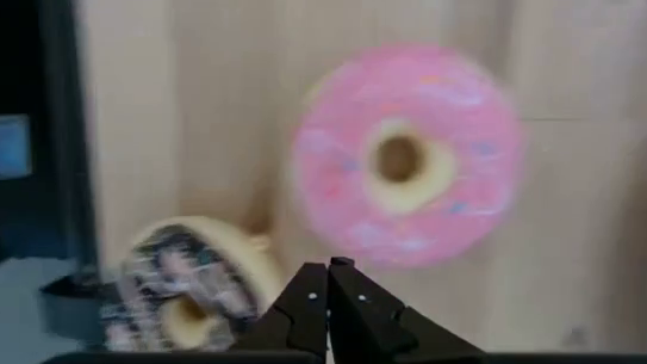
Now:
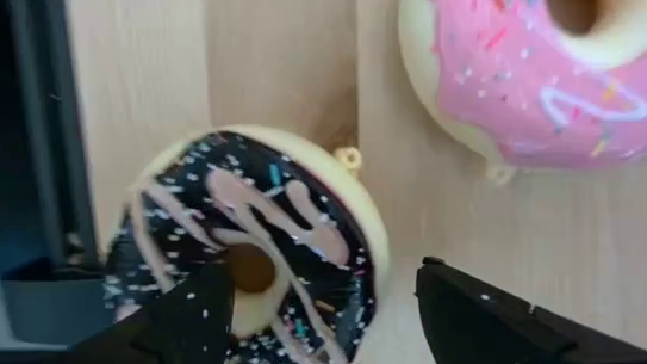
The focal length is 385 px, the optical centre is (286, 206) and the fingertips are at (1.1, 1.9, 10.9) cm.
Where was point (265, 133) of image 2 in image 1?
[206, 225]
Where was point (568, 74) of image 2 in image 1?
[375, 218]
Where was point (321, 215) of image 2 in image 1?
[229, 283]
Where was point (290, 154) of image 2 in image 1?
[218, 244]
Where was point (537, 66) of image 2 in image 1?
[358, 210]
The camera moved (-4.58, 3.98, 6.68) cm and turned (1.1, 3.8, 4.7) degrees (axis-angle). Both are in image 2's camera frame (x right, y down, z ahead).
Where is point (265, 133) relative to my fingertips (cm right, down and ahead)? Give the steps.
In image 1: (206, 225)
Lens distortion: small
Corrected for the turn = (206, 225) rotated by (-1.1, -3.8, -4.7) degrees = (181, 240)
Parallax in y = 240 - 133 = 107 px
Pixels from centre = 240 - 206 = 34 px
Depth = (focal length * move down - pixels from centre * move ahead) / parallax = (385 * 3.98 - 34 * 6.68) / 107 = (1532.3 - 227.12) / 107 = 1305.18 / 107 = 12.2 cm
Right of the camera = (x - centre x) * depth / focal length = (265 - 286) * 12.2 / 385 = -0.7 cm
Down from the camera = (y - centre y) * depth / focal length = (133 - 206) * 12.2 / 385 = -2.3 cm
From the fingertips = (right, down, depth) - fingertips = (-0.7, -2.3, 12.2) - (1.1, 1.9, 10.9) = (-1.8, -4.2, 1.3) cm
Between the fingers? no
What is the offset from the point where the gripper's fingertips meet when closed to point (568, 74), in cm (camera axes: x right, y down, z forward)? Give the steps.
In image 1: (375, 218)
Lens distortion: small
Corrected for the turn = (375, 218) rotated by (-1.1, -3.8, -4.7) degrees = (350, 219)
Parallax in x = 350 - 568 = -218 px
Pixels from centre = 350 - 286 = 64 px
Depth = (focal length * move right - pixels from centre * move ahead) / parallax = (385 * (-4.58) - 64 * 6.68) / (-218) = (-1763.3 - 427.52) / (-218) = -2190.82 / (-218) = 10.0 cm
Right of the camera = (x - centre x) * depth / focal length = (568 - 286) * 10.0 / 385 = 7.3 cm
Down from the camera = (y - centre y) * depth / focal length = (74 - 206) * 10.0 / 385 = -3.4 cm
From the fingertips = (right, down, depth) - fingertips = (7.3, -3.4, 10.0) - (1.1, 1.9, 10.9) = (6.2, -5.3, -0.9) cm
Between the fingers? no
